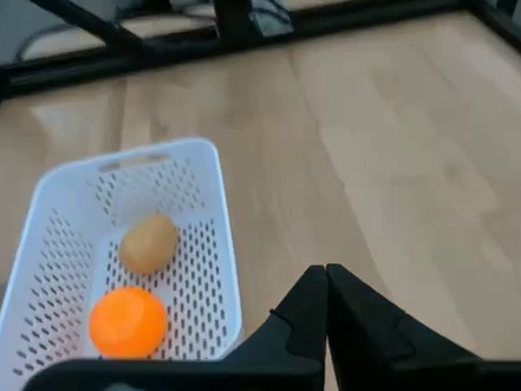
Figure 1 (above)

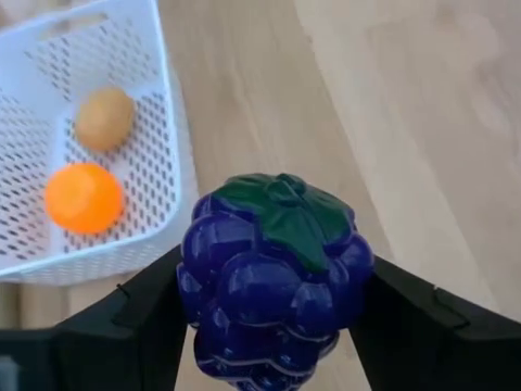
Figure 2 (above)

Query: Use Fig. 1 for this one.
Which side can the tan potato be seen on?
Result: left
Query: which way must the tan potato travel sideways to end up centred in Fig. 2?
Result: right
